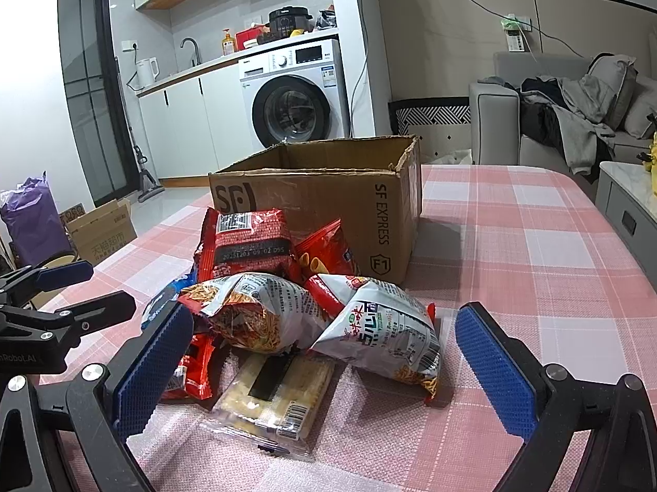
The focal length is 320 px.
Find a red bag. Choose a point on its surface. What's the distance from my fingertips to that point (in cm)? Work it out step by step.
Where the fingertips would meet: at (326, 303), depth ≈ 12.9 cm
Red bag: at (325, 252), depth ≈ 24.6 cm
Forward = object depth − fingertip depth = 24.6 − 12.9 = 11.7 cm
Right of the fingertips ≈ 0.0 cm
Down from the fingertips ≈ -0.9 cm
Total distance = √(forward² + right² + down²) = √(11.7² + 0.0² + (-0.9)²) = 11.7 cm
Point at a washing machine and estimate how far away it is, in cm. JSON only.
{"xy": [293, 86], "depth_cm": 182.5}
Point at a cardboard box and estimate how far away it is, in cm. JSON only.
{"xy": [359, 182], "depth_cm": 26.6}
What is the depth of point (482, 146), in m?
1.349
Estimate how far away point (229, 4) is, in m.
2.320
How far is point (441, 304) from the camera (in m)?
0.264
